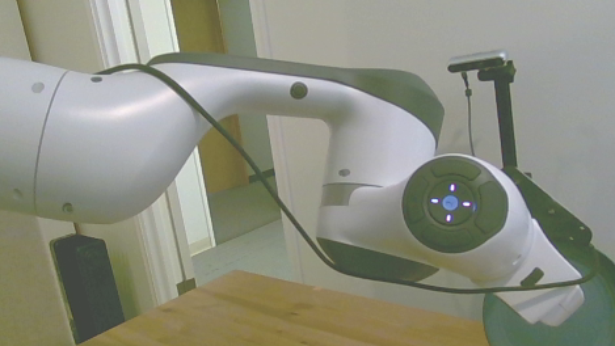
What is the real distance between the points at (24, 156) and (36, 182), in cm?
2.9
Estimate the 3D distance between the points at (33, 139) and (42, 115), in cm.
1.6
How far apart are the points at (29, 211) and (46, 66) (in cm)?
10.1
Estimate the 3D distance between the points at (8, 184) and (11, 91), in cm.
5.9
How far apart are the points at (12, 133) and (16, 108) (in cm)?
1.6
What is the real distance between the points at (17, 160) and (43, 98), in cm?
4.3
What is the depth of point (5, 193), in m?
0.333
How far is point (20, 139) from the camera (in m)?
0.319
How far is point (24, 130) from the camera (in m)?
0.320
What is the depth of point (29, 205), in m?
0.344
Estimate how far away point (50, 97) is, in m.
0.335
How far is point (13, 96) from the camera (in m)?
0.321
